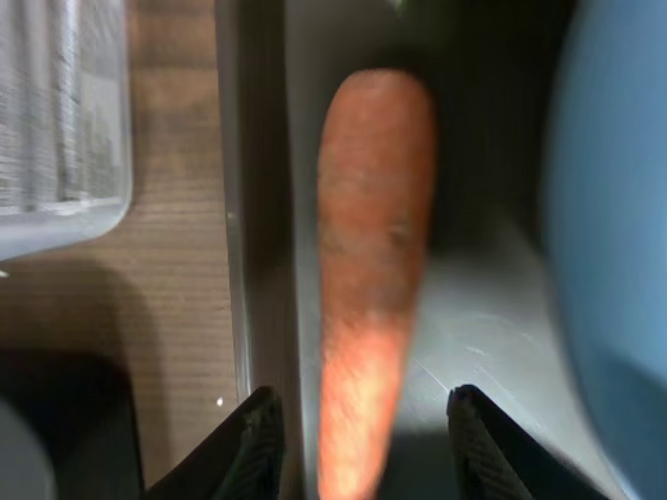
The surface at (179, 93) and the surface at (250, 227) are forty-seven millimetres apart.
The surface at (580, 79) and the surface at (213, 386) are one hundred forty-six millimetres apart.
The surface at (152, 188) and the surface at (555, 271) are one hundred twenty-eight millimetres apart.
